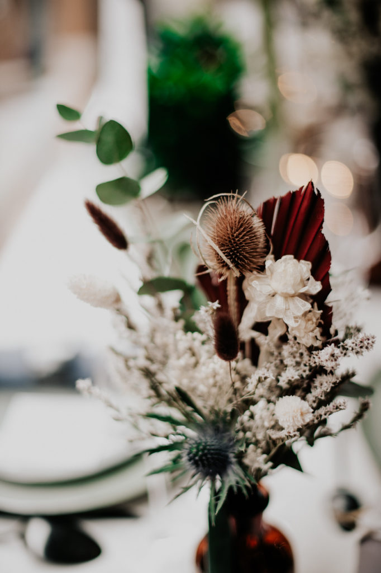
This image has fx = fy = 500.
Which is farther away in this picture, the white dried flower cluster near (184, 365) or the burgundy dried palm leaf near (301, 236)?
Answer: the white dried flower cluster
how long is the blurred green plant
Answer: 14.0 in
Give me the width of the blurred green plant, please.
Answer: 6.7 in
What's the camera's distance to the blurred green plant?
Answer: 38.2 in
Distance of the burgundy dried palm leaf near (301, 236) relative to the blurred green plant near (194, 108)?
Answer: 28.3 in
